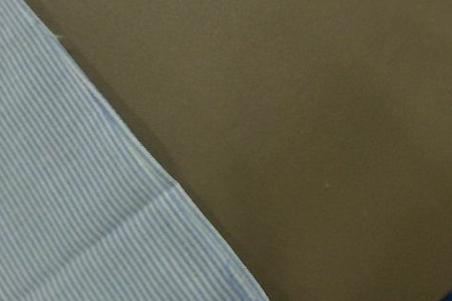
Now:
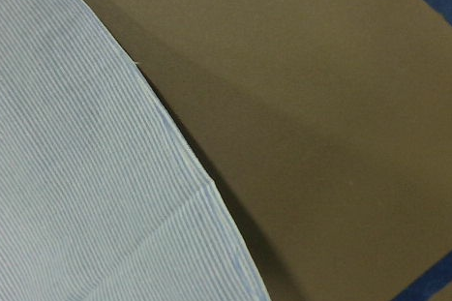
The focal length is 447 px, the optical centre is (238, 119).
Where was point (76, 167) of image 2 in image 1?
out of view
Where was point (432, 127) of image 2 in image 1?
[436, 112]
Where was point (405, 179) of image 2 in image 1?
[400, 183]
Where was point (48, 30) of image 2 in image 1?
out of view
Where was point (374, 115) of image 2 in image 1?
[358, 97]
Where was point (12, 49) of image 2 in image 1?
out of view
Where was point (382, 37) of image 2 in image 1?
out of view
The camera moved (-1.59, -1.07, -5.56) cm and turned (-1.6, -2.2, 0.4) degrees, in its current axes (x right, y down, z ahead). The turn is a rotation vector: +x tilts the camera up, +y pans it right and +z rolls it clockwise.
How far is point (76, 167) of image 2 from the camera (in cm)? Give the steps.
Match in image 1: out of view, so can't triangulate
Depth ≈ 24.0 cm
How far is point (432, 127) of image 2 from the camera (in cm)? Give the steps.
Match in image 1: (436, 112)
Lens distortion: small
Without the rotation = (436, 112) rotated by (1.6, 2.2, -0.4) degrees = (457, 98)
Disparity in y = 98 - 127 = -29 px
Pixels from centre = 98 - 119 = -21 px
Depth = (focal length × move down - pixels from centre × move ahead) / disparity = (447 × (-1.07) - (-21) × (-5.56)) / (-29) = (-478.29 - 116.76) / (-29) = -595.05 / (-29) = 20.5 cm
